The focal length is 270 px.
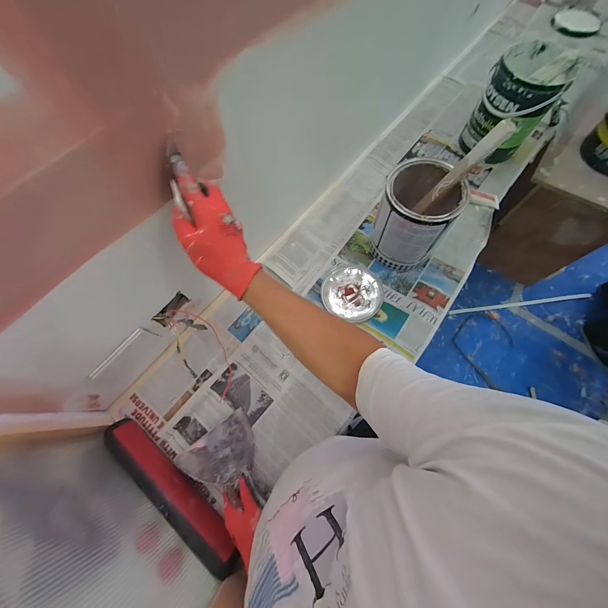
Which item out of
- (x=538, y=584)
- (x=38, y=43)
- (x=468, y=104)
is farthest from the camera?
(x=468, y=104)

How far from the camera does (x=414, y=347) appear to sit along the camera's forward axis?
63.3 cm

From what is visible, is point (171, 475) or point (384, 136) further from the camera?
point (384, 136)

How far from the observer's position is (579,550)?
4.96 inches

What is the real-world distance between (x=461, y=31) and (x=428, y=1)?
0.159 metres

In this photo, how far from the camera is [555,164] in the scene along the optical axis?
1151 mm

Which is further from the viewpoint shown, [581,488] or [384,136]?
[384,136]

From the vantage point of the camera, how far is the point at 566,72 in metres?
0.643

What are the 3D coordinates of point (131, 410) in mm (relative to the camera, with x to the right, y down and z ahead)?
(-391, 240, 611)

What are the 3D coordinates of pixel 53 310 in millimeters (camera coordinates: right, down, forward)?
(-349, 9, 376)

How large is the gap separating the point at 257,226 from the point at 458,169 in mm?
478

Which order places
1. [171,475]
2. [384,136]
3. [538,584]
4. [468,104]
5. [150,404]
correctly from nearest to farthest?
[538,584] < [171,475] < [150,404] < [384,136] < [468,104]

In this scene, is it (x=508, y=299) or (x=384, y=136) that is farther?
(x=508, y=299)

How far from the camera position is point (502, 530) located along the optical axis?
146 mm

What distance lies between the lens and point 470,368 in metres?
1.462

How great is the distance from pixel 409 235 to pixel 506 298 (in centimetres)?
150.6

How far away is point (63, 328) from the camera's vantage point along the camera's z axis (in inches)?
16.08

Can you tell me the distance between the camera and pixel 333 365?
0.368 metres

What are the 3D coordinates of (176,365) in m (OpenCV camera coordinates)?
(-0.305, 0.147, 0.648)

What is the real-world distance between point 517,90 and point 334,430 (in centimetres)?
89.9

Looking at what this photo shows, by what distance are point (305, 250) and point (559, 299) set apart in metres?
1.861

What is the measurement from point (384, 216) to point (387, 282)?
0.180 m

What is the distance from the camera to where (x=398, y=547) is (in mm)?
182
